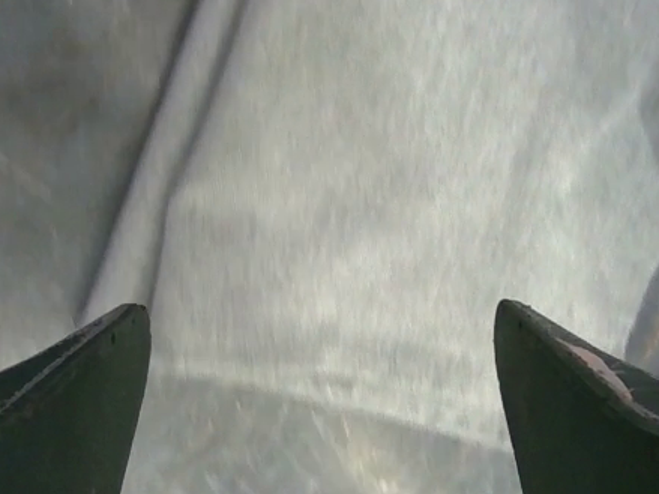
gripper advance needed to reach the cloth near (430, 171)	10.1 cm
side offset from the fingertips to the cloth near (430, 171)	right by 4.3 cm
